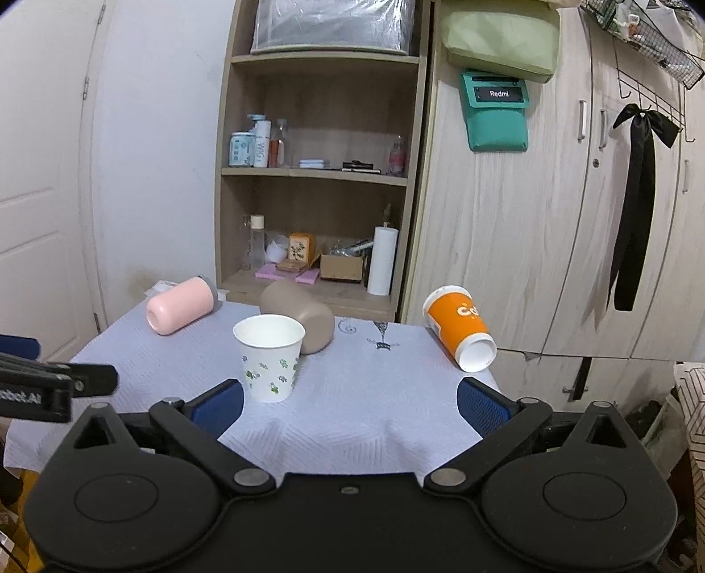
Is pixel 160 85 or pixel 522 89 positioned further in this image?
pixel 160 85

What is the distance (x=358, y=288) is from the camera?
2.941ft

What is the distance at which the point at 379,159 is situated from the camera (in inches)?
37.47

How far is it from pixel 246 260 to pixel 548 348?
0.888 m

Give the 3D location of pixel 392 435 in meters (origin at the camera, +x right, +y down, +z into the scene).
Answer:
(0.041, 0.150, 0.309)

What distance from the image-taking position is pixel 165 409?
77 millimetres

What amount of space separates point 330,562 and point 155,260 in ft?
4.754

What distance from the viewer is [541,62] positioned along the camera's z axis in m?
0.431

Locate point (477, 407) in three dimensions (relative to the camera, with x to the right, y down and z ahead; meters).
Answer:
(0.046, 0.044, 0.110)

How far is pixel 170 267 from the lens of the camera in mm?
1222

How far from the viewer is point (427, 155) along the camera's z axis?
0.642 metres

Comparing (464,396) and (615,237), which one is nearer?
(464,396)

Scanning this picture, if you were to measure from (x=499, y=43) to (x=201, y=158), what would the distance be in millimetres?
1024

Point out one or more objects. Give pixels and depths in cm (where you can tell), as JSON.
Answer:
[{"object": "taupe cup", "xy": [299, 316]}, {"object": "pink cup", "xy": [180, 304], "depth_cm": 43.3}, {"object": "orange paper cup", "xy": [460, 327], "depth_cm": 44.3}, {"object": "wardrobe", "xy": [553, 219], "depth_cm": 63.5}]

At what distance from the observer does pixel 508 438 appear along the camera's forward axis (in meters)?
0.065

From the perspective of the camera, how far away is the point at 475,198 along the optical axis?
2.123 ft

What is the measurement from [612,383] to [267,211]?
124.0 cm
